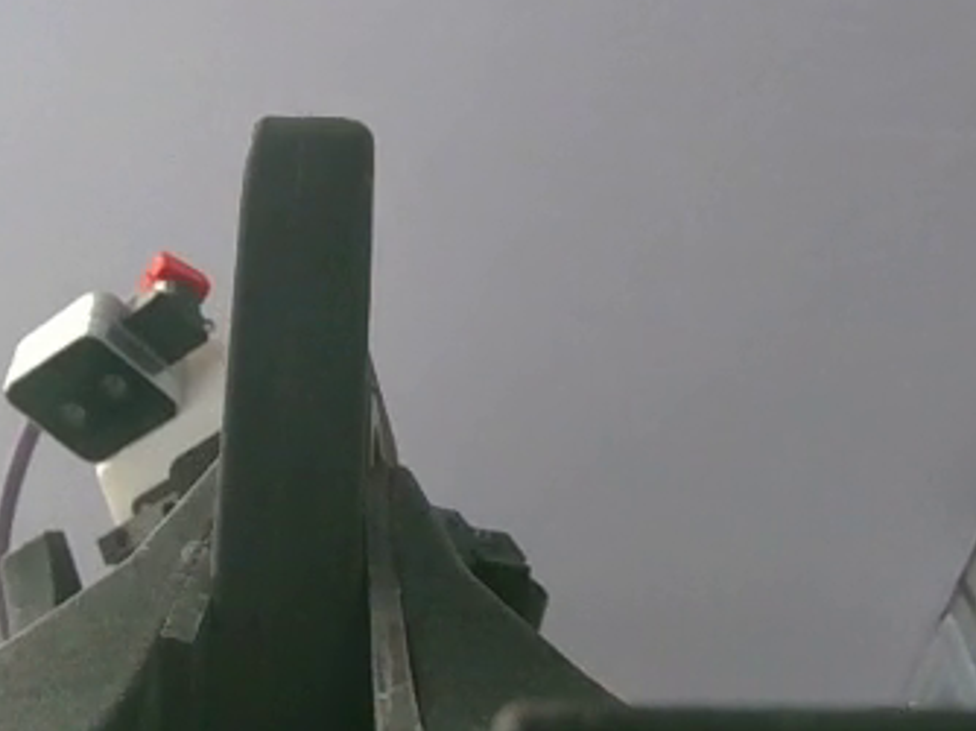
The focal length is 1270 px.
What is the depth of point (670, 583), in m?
0.855
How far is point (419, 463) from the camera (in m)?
0.868
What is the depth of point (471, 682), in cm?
8.1
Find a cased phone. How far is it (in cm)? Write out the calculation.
Position in the image: (296, 478)
Edges: (217, 530), (366, 530)
Size in pixels = 366 − 217 = 149 px
Real size ≈ 1.3 cm
Depth = focal length × real size ÷ size in pixels = 1270 × 1.3 ÷ 149 = 11.1 cm
